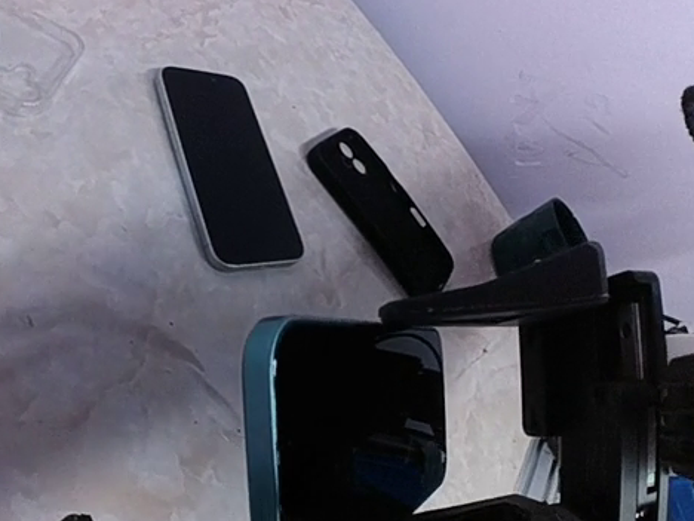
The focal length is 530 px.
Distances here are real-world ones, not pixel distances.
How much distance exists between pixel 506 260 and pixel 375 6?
0.41 m

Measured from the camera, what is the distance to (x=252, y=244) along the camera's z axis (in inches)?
11.90

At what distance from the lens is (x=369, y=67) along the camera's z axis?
0.55 metres

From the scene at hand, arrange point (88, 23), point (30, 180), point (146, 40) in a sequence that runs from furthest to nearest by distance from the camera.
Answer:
point (146, 40) > point (88, 23) > point (30, 180)

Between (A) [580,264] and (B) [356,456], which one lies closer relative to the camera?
(B) [356,456]

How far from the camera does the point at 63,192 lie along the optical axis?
23.5cm

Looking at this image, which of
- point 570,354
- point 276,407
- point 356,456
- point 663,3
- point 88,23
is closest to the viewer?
point 276,407

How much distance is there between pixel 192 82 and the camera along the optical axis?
325 millimetres

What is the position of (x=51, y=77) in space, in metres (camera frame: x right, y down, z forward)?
(-0.166, -0.107, 0.253)

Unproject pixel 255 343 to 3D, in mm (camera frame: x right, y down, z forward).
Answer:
(-18, 17, 104)

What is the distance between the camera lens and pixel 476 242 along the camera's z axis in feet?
1.74

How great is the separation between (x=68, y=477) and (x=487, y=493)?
300 mm

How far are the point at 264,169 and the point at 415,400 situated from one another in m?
0.21

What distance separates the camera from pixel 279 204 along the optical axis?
0.33 metres

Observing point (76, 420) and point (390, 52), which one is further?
point (390, 52)

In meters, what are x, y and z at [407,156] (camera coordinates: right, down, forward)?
(0.060, -0.102, 0.510)

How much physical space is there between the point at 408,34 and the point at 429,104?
0.465 feet

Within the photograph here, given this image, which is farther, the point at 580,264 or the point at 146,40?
the point at 146,40

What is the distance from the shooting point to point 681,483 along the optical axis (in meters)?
0.62

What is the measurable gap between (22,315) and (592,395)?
23.3 cm

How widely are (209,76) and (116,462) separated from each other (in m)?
0.26

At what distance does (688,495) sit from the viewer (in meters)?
0.62

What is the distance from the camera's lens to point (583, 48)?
0.58 meters
